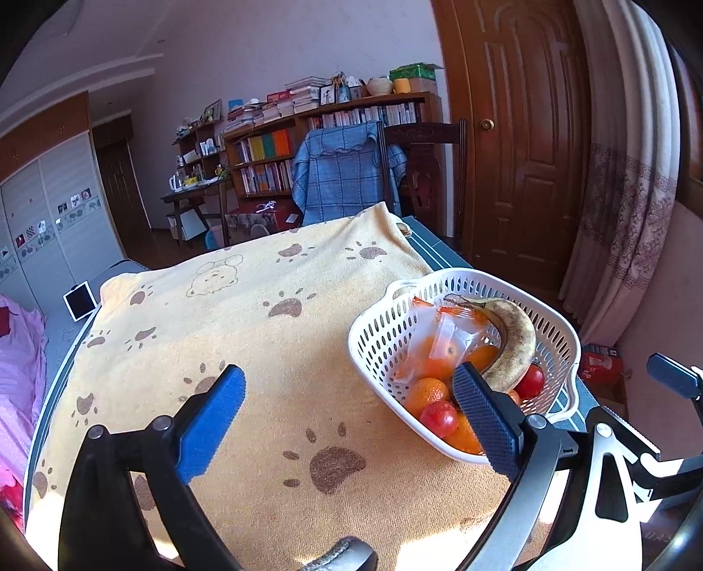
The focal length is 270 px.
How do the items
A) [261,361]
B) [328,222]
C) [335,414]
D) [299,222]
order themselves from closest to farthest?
[335,414] → [261,361] → [328,222] → [299,222]

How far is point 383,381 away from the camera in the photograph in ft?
0.777

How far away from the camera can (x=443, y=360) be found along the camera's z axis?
0.208 metres

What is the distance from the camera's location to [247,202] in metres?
1.980

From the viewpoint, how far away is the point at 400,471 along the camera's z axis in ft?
0.566

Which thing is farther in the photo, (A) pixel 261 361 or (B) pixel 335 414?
(A) pixel 261 361

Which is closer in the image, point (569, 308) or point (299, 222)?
point (569, 308)

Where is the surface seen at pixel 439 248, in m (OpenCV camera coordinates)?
(0.160, -0.073, 0.456)

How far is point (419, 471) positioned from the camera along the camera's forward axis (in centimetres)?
17.0

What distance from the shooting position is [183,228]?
2.739 m

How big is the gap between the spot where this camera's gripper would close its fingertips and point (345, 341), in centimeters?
16.6

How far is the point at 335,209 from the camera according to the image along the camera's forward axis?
55.02 inches

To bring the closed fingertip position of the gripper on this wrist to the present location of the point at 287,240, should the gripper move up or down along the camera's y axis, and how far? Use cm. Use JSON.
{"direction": "up", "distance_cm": 13.1}

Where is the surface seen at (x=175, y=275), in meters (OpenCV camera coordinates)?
(-0.344, -0.028, 0.457)

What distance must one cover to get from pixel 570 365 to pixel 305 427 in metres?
0.226

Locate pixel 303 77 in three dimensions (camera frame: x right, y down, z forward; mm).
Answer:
(-309, -1440, 1395)

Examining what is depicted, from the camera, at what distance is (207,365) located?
0.279m

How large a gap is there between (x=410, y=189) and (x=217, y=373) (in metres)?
1.147

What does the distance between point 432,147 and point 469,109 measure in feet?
1.417

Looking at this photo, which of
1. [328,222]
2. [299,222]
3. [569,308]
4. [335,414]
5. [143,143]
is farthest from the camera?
[143,143]

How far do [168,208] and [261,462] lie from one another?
441.5 centimetres

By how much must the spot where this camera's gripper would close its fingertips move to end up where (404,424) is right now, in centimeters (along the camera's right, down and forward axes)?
(4.7, 8.0, 7.6)

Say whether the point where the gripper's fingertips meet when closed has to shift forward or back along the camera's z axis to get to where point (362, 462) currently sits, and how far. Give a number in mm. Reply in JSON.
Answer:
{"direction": "forward", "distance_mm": 53}

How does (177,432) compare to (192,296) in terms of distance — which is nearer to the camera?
(177,432)

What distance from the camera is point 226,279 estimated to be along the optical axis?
0.428 m

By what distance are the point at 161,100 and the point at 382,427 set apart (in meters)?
4.292

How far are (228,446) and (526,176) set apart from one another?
5.248ft
